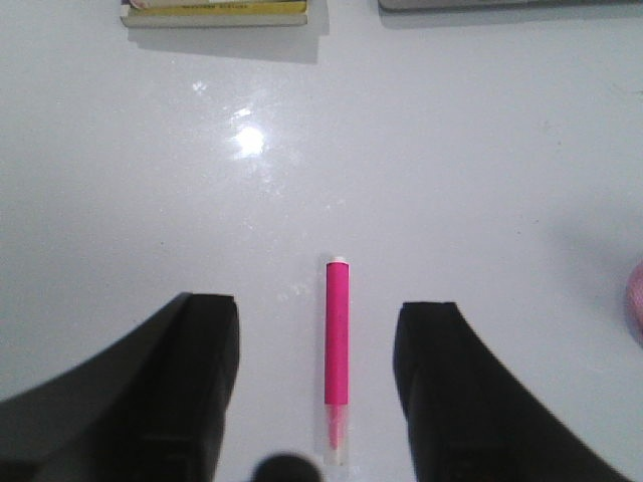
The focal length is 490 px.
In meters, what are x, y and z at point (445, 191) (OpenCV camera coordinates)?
(0.094, -0.021, 0.375)

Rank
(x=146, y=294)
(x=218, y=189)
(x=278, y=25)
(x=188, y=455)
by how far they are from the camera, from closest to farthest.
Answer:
1. (x=188, y=455)
2. (x=146, y=294)
3. (x=218, y=189)
4. (x=278, y=25)

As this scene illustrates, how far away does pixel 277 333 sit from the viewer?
0.342 meters

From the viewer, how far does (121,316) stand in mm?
342

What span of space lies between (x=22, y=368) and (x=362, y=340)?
22.8 cm

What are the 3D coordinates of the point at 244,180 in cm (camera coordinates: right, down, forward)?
(-5.9, -2.9, 37.4)

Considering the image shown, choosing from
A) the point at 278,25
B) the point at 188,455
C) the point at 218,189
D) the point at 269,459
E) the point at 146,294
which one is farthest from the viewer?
the point at 278,25

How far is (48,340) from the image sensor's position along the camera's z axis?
336mm

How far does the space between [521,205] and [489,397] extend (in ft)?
1.041

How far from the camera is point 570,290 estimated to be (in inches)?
13.99

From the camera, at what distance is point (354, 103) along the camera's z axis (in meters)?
0.395

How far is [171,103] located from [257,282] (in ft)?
0.525

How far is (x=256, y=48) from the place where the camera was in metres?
0.409

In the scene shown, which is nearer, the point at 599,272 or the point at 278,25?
the point at 599,272

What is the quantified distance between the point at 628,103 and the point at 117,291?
41.9cm

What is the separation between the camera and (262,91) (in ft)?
1.302

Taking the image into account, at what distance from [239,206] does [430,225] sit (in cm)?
14.3

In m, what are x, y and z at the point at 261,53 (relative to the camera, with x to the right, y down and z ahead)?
(-0.050, -0.136, 0.408)

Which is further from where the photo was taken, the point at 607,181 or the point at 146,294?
the point at 607,181

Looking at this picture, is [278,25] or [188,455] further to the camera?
[278,25]

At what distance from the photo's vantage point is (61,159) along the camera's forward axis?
37.5 centimetres

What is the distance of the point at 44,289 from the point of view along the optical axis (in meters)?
0.346

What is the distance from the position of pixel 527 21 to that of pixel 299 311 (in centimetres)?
31.1
